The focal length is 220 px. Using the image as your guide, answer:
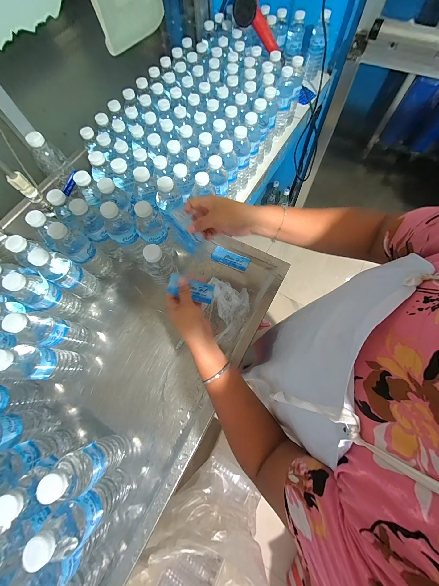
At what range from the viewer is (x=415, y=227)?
29.0 cm

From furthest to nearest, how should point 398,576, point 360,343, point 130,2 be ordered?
1. point 130,2
2. point 360,343
3. point 398,576

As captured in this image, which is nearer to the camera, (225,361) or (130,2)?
(225,361)

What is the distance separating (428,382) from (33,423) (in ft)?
1.940

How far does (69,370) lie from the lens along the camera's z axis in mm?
467

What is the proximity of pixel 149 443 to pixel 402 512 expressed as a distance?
43.2cm

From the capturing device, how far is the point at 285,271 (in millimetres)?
539

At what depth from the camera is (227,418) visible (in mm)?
341

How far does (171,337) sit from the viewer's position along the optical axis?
1.677ft

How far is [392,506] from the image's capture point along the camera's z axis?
5.82 inches

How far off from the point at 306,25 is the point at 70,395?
137.1cm

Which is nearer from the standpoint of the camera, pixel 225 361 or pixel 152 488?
pixel 225 361

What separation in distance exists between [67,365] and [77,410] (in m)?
0.099

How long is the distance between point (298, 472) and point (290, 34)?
1.226m

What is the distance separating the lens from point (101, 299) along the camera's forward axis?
1.884 ft

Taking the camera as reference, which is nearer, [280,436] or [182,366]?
[280,436]

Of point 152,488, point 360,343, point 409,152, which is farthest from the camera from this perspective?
point 409,152

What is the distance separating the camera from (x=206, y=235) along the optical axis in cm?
42.0

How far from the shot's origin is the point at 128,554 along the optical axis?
379 millimetres

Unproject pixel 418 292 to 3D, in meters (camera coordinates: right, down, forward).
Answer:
(0.190, 0.000, 0.214)

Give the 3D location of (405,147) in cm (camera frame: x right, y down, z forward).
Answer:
(135.5, -105.7, 163.2)

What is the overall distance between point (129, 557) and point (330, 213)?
0.660 meters

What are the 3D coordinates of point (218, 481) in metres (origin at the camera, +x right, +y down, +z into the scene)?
(-0.003, 0.554, 0.660)
